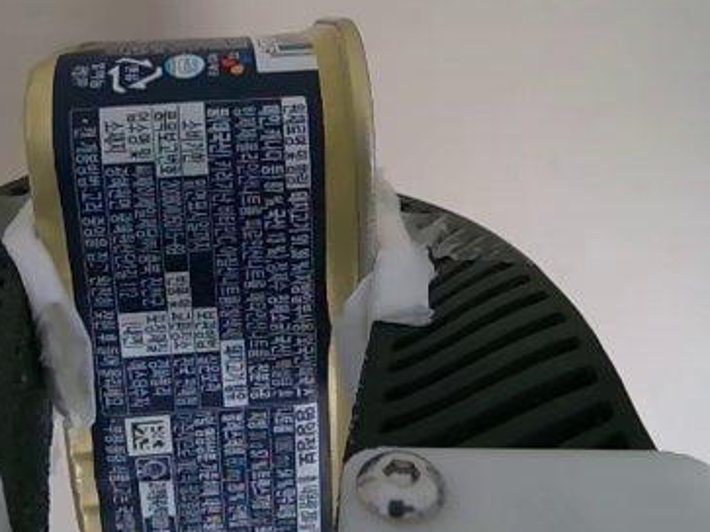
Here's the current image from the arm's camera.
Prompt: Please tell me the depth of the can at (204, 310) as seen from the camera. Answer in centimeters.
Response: around 11.0 cm

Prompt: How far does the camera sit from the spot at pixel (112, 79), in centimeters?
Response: around 9.5 cm

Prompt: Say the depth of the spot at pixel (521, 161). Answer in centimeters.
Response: around 23.4 cm

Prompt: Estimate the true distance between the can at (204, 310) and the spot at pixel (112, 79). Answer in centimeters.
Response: around 3.5 cm

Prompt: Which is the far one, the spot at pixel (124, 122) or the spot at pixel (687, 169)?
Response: the spot at pixel (687, 169)

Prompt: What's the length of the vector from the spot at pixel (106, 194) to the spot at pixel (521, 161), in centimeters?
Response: around 16.0 cm

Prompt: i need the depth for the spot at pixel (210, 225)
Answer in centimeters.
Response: around 10.7 cm

